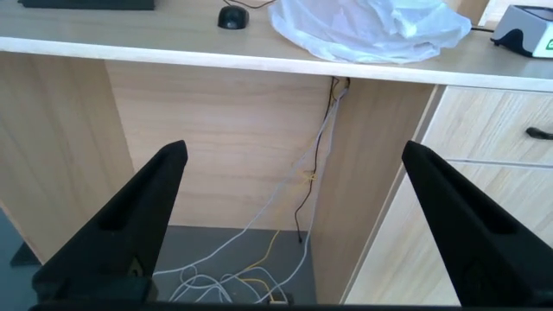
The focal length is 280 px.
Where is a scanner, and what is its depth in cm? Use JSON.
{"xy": [527, 18], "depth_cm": 47.0}
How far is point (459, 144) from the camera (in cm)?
46.8
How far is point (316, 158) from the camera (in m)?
0.973
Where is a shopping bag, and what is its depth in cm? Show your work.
Pixel: (371, 30)
Edge pixels: (276, 31), (469, 31)
Span in pixels = 469 - 276 = 193 px
Real span: about 23.8 cm
Depth = focal length * real span / span in pixels = 280 * 23.8 / 193 = 34.5 cm
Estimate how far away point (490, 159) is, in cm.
49.6
